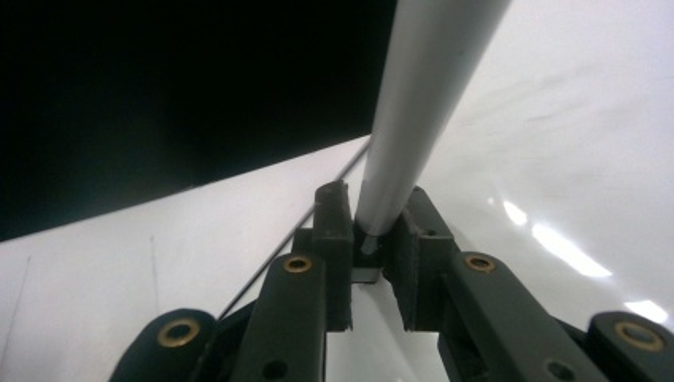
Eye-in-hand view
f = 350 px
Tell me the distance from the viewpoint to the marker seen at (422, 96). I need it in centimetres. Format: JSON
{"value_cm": 5.3}
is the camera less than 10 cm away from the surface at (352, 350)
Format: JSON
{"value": false}
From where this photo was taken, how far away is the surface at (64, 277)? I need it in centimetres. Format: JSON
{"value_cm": 26.8}
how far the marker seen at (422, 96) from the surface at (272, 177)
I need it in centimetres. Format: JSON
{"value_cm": 31.4}
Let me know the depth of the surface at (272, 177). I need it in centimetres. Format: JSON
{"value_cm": 35.7}
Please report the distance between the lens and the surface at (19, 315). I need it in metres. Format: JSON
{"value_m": 0.242}
